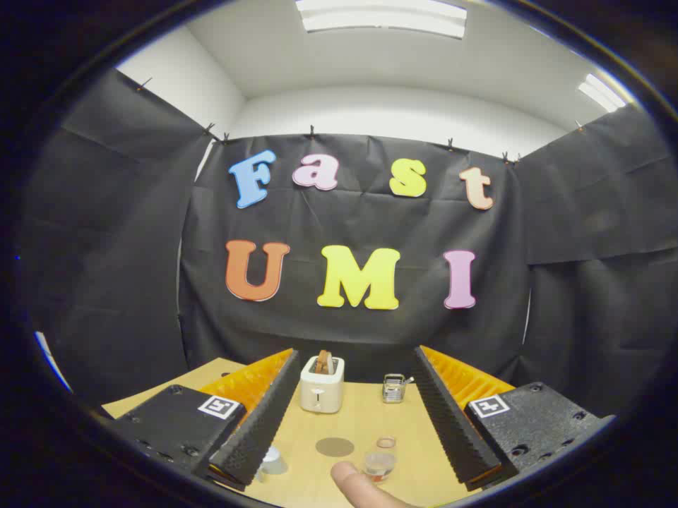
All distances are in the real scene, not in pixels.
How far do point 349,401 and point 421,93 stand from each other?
2.244 meters

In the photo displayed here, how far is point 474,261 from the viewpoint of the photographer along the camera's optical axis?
3.119 feet

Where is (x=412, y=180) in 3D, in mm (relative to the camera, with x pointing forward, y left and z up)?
(1086, -366, 436)

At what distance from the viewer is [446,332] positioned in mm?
888

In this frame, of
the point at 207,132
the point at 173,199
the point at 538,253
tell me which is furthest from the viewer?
the point at 207,132

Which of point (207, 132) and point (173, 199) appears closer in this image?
point (173, 199)

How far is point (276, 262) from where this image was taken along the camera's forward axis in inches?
39.98

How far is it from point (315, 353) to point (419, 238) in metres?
0.749

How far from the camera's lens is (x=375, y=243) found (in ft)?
3.337

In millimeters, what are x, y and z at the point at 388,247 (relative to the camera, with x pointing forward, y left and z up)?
(1008, -219, 35)

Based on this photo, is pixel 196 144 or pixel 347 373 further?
pixel 196 144

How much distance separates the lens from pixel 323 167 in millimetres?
1127

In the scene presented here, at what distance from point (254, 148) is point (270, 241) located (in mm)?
715

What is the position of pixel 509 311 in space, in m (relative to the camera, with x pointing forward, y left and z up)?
(0.876, -0.831, -0.318)

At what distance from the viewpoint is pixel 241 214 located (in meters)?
1.094

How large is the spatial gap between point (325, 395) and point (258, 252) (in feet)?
2.474

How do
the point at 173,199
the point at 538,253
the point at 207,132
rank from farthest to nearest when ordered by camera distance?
the point at 207,132
the point at 173,199
the point at 538,253

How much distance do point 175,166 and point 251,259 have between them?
0.767 m

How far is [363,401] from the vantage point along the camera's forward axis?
603 mm

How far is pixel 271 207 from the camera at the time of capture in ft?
3.577

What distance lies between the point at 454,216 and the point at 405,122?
0.827m

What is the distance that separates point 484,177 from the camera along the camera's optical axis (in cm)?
106.6
